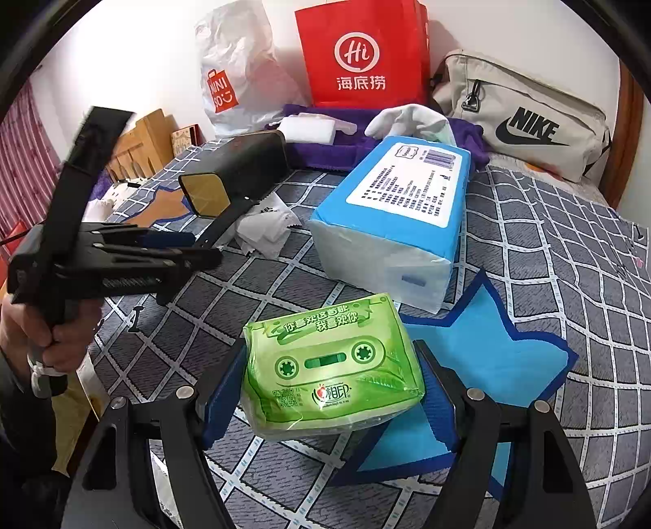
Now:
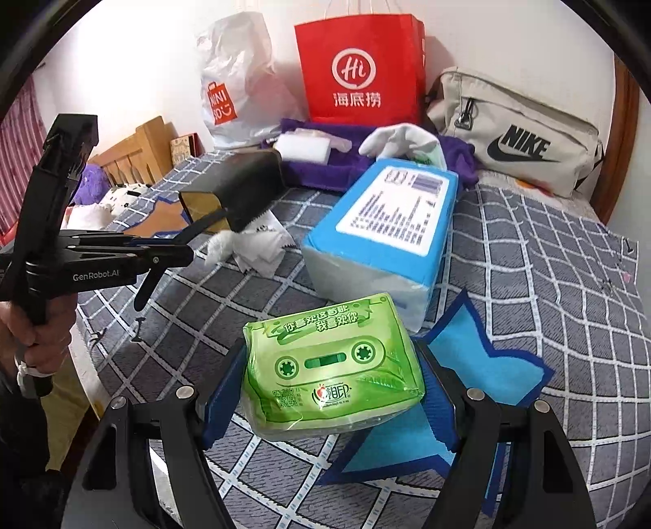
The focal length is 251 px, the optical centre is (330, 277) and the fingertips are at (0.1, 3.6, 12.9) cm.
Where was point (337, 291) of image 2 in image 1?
[349, 271]
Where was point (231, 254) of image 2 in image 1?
[233, 237]
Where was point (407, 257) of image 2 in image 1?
[426, 229]
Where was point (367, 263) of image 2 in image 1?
[381, 235]
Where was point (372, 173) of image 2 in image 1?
[380, 149]
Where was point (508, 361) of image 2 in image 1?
[532, 344]
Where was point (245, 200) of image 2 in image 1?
[247, 184]
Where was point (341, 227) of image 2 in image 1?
[352, 199]
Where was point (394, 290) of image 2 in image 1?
[411, 266]
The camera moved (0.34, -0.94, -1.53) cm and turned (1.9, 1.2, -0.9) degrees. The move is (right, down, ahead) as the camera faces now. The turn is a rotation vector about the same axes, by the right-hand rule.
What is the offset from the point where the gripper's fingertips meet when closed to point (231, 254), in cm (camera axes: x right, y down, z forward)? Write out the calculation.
Match in image 1: (233, 237)
Lens distortion: too large to triangulate
Estimated depth: about 24.4 cm
Right of the camera: about -10.2 cm
Down from the camera: about -2.3 cm
From the fingertips = (right, down, depth) - fingertips = (-10.2, -2.3, 24.4) - (0.1, 3.6, 12.9) = (-10.3, -5.9, 11.5) cm
Between the fingers? no
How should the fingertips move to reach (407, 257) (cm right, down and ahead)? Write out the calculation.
Match in image 1: (426, 229)
Lens distortion: too large to triangulate
Estimated depth: about 14.6 cm
Right of the camera = (x - centre x) * depth / focal length = (407 - 330) * 14.6 / 251 = 4.5 cm
Down from the camera = (y - centre y) * depth / focal length = (257 - 277) * 14.6 / 251 = -1.2 cm
From the fingertips = (right, down, depth) - fingertips = (4.5, -1.2, 14.6) - (0.1, 3.6, 12.9) = (4.4, -4.8, 1.7) cm
Between the fingers? no
